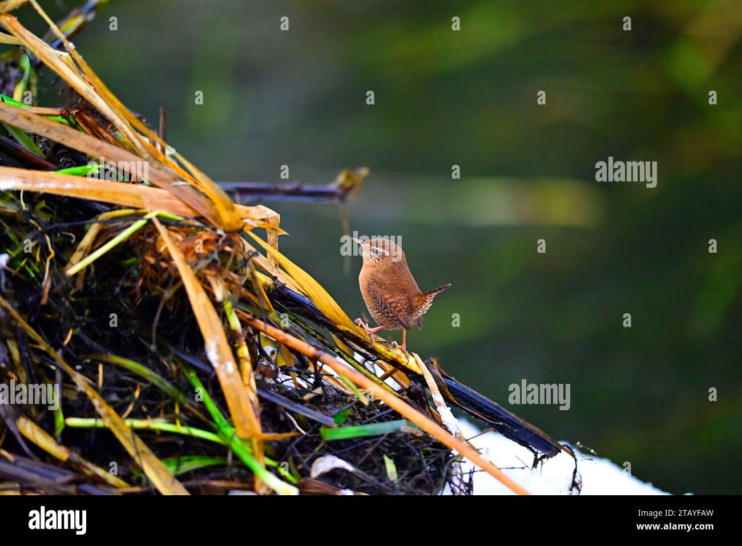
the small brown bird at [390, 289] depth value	70.6cm.
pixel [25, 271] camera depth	41.9cm.
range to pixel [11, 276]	41.4cm.
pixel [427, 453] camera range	44.0cm.
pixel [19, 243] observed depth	42.2cm.
